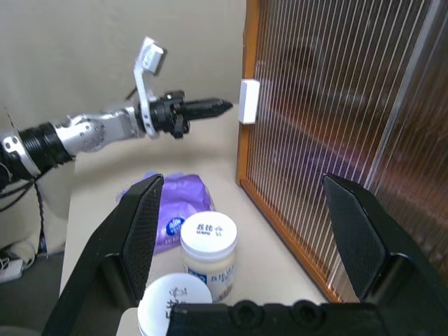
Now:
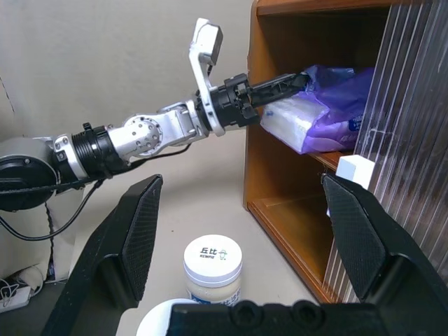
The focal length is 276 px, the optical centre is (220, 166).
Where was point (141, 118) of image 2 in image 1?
moved
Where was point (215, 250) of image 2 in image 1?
[211, 227]
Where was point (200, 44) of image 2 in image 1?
moved
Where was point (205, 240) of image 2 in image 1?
[201, 217]
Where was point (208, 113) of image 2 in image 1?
moved
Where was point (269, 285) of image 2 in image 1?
[261, 258]
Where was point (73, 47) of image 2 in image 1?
[55, 13]
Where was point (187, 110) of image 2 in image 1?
moved
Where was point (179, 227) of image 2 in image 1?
hidden
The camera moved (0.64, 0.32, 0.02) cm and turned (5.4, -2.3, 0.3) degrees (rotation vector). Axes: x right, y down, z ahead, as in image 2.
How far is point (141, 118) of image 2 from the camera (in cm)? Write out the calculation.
Match in image 1: it moved, so can't triangulate
Estimated depth ≈ 32.5 cm
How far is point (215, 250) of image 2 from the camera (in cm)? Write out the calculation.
Match in image 1: (211, 227)
Lens distortion: small
Corrected for the turn = (211, 227) rotated by (-5.4, 2.3, -0.3) degrees = (222, 255)
Parallax in x = 222 - 215 = 7 px, too small to triangulate
Estimated depth ≈ 24.7 cm
